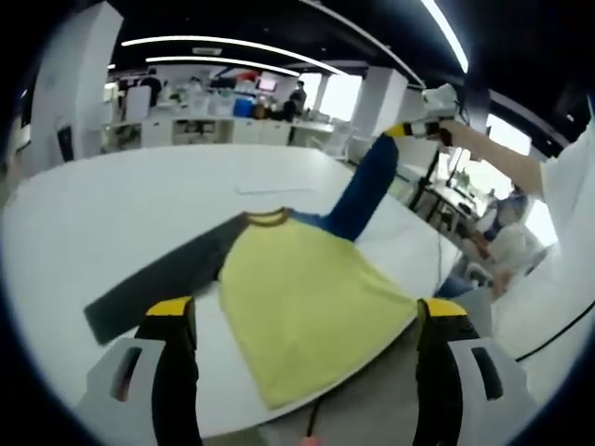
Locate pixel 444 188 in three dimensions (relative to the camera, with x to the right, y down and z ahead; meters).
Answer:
(0.875, -0.186, 1.004)

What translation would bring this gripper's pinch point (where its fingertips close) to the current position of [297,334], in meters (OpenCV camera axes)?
(-0.011, 0.138, 0.155)

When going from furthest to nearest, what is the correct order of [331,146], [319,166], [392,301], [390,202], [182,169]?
[331,146] → [319,166] → [390,202] → [182,169] → [392,301]

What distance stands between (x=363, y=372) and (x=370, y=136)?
461.4cm

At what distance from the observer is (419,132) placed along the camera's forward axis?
34.2 centimetres

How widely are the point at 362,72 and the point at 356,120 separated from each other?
1965mm

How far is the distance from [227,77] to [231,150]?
574.6cm

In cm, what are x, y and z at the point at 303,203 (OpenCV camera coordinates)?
(-0.6, -4.9, 65.8)

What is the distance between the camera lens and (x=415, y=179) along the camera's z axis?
6.978 ft

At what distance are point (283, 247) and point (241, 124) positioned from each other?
222.6 cm

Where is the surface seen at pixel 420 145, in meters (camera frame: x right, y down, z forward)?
(2.933, -1.840, 4.162)

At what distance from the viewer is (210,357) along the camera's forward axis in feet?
0.675

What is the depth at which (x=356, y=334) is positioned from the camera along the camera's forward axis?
29.7 centimetres

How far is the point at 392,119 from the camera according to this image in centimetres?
404.5

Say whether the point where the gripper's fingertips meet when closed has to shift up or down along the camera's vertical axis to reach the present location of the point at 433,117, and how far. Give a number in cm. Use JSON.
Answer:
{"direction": "up", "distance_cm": 26.5}

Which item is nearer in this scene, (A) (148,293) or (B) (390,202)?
(A) (148,293)

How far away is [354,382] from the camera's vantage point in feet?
0.737

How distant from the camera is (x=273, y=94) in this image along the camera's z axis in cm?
516.6

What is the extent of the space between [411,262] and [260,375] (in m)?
0.500

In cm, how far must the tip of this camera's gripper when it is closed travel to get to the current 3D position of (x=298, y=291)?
25.0

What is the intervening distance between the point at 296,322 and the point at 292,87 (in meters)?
7.399

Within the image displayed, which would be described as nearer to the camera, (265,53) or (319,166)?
(319,166)

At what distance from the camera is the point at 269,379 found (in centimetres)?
20.3

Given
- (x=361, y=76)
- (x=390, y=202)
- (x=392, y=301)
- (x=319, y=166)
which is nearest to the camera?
(x=392, y=301)

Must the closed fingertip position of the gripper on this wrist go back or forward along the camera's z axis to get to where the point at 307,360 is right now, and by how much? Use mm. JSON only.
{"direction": "forward", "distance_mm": 119}

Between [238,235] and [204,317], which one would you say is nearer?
[204,317]

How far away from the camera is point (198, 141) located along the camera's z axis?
10.752 ft
